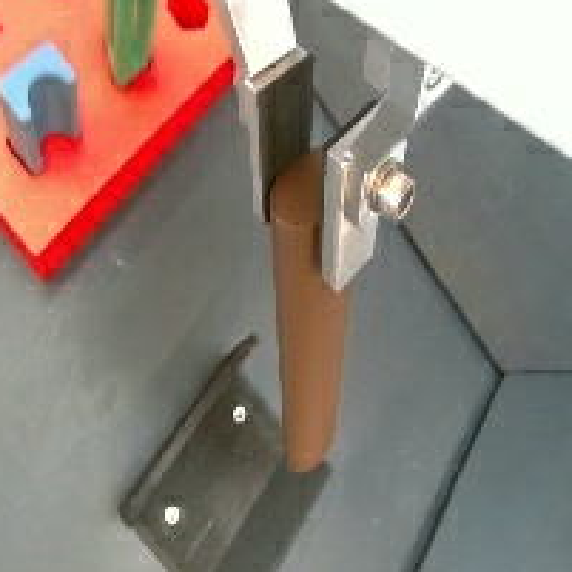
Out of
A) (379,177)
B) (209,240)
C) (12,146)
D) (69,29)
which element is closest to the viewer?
(379,177)

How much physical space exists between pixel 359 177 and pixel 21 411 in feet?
0.96

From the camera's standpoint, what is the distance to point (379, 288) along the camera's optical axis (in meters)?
0.44

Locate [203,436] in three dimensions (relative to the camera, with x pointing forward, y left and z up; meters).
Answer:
(0.343, 0.064, -0.088)

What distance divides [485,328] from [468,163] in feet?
0.43

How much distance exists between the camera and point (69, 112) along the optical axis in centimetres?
28.9

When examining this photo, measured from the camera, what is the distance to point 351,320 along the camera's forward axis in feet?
1.39

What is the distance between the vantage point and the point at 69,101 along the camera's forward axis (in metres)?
0.28

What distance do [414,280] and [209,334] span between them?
0.22 m

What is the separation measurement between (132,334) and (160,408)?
0.05 metres

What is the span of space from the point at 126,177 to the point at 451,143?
30.0cm

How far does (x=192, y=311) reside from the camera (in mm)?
368

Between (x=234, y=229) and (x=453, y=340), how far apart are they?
0.25 metres

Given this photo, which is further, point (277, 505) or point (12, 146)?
point (277, 505)

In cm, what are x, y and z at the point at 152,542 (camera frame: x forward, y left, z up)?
(31.4, 9.7, -13.9)

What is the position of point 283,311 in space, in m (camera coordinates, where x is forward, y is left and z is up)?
(0.174, 0.001, -0.008)

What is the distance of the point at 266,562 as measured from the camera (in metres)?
0.32

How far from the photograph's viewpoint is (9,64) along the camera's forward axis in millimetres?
305

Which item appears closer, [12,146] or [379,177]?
[379,177]

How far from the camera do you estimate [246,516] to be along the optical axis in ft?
1.12

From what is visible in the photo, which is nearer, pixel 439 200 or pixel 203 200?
pixel 203 200

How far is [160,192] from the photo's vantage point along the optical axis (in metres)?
0.38

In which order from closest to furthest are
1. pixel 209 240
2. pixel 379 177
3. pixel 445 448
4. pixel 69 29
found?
pixel 379 177 < pixel 69 29 < pixel 209 240 < pixel 445 448
